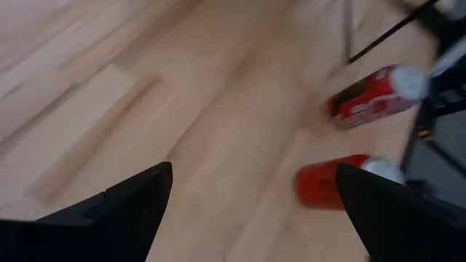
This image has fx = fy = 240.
Shift the hand to face the can near x=390, y=90: how much over and up or down (inches)? Roughly is fine. -> 7 right / 0 up
How far should the end effector advance along its axis to be level with the can near x=390, y=90 (inches)? Roughly is fine. Leave out the unit. -> 8
